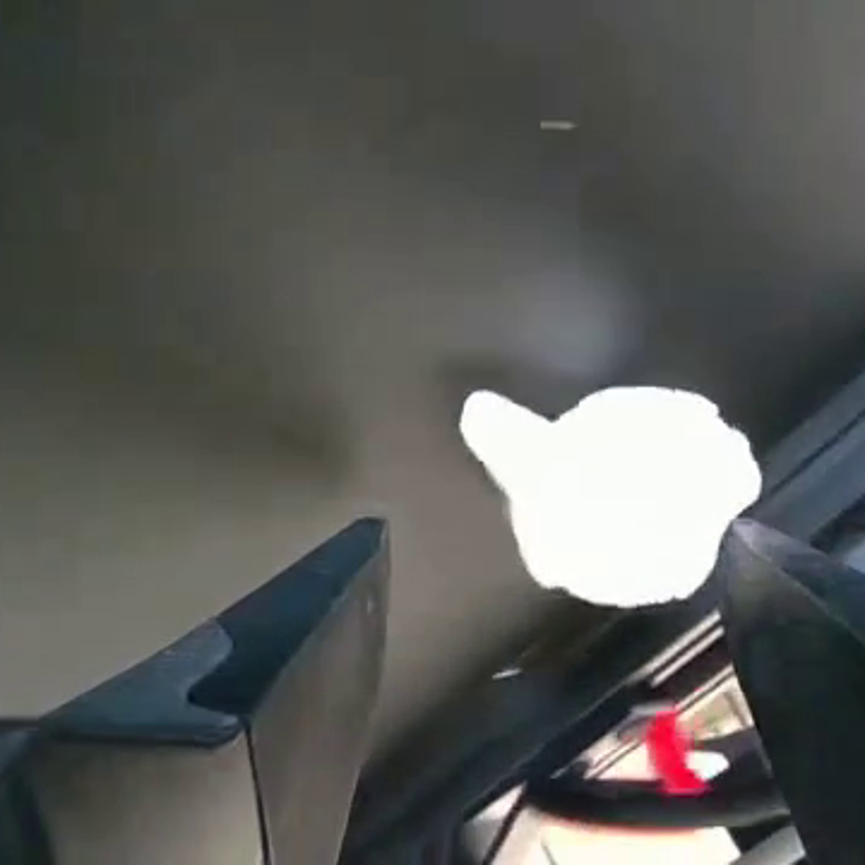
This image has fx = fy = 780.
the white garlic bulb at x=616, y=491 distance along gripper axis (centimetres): 1.9
